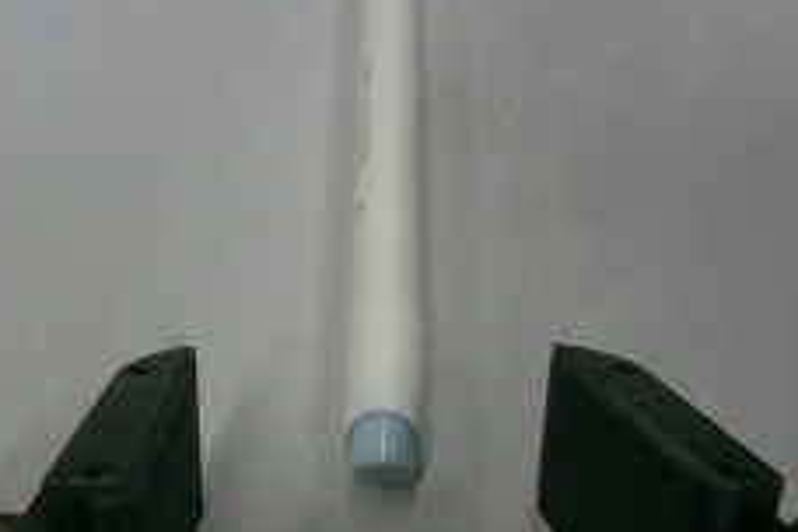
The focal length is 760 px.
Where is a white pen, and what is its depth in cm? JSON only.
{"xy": [386, 323], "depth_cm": 12.4}
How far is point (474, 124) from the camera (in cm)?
16.7
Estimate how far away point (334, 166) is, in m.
0.16
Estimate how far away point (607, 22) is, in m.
0.19
